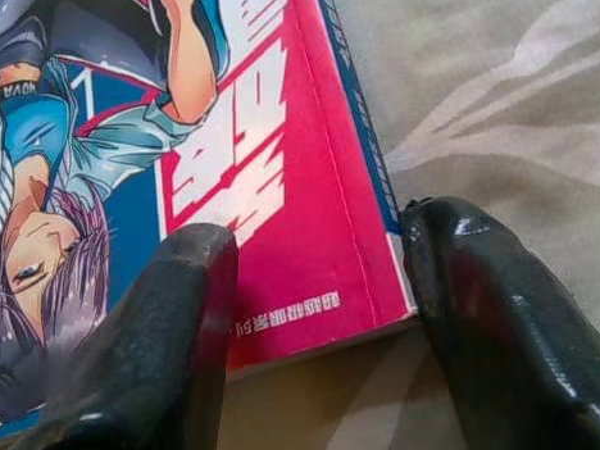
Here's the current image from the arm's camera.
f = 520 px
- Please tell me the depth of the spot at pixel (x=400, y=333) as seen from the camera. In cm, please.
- around 10.0 centimetres
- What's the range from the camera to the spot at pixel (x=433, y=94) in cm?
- around 11.1 centimetres
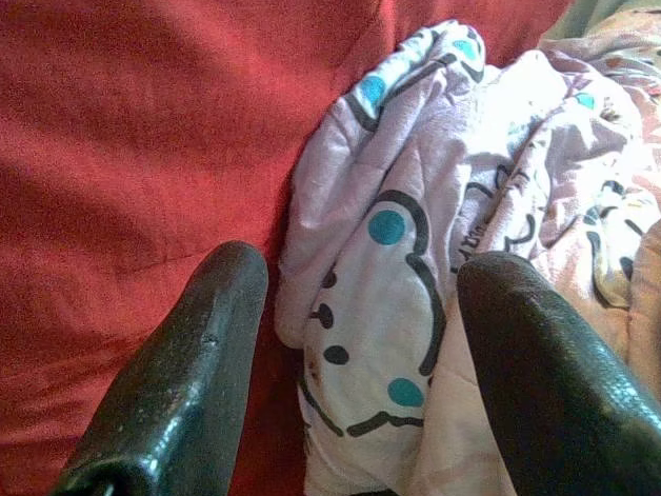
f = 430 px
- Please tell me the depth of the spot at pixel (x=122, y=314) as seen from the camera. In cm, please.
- around 22.2 centimetres
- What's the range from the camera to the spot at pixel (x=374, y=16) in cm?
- around 24.7 centimetres
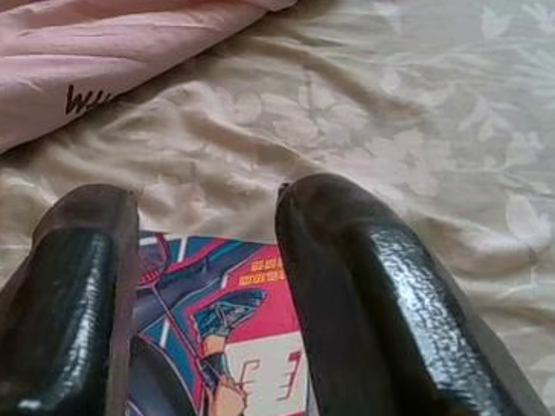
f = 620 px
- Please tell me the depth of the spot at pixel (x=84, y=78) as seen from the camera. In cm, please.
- around 40.2 centimetres
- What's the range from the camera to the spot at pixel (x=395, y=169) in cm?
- around 41.2 centimetres
